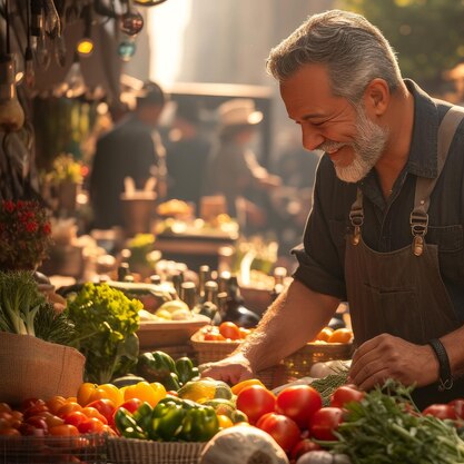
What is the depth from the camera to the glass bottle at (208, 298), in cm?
1071.6
